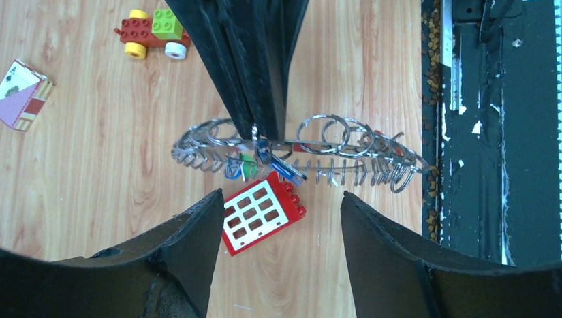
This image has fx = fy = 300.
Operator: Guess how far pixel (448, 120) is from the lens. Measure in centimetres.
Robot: Pixel (448, 120) sits about 34.3 cm away.
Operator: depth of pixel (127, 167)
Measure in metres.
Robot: It's 0.420 m away.
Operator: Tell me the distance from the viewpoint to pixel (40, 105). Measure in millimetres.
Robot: Roughly 458 mm.
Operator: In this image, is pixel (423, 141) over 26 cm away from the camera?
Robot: Yes.
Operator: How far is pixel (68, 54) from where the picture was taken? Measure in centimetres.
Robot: Close to 46.2 cm.
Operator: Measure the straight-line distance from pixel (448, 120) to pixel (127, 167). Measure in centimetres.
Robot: About 42.8 cm apart.
